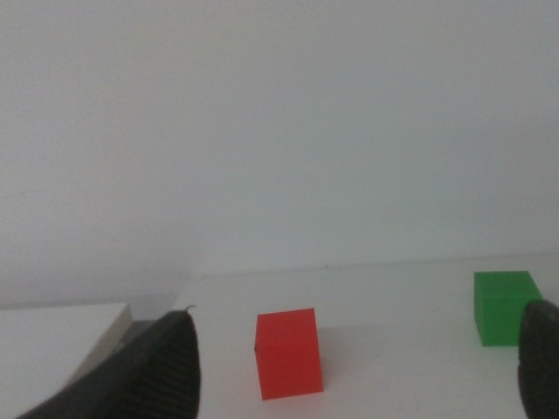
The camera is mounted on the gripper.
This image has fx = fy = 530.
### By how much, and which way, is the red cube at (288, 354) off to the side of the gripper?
Probably 1.8 inches to the left.

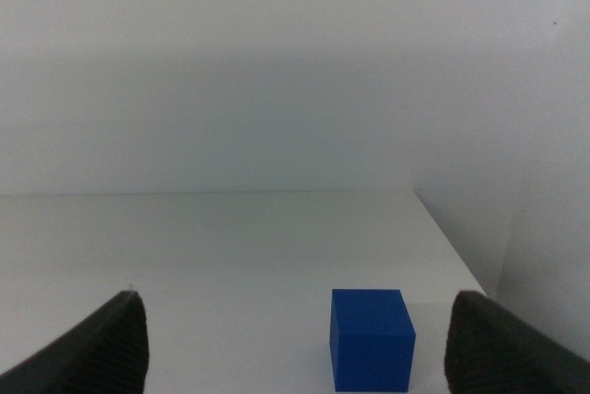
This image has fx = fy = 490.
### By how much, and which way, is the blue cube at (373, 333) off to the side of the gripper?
Probably 2.3 inches to the right.

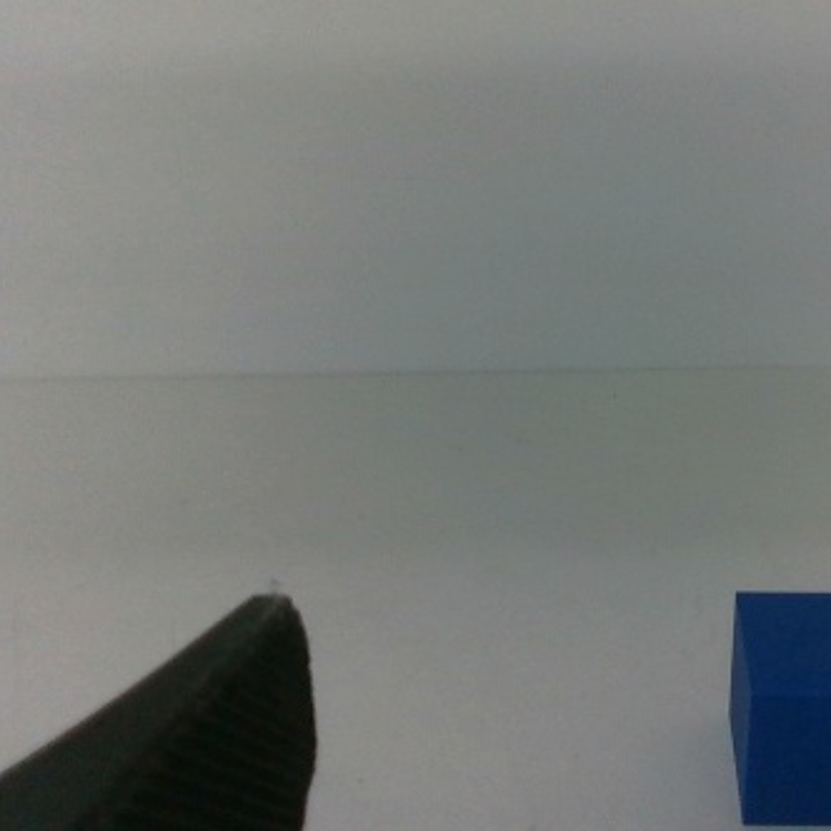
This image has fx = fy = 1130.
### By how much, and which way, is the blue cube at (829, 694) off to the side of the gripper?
Probably 2.3 inches to the right.

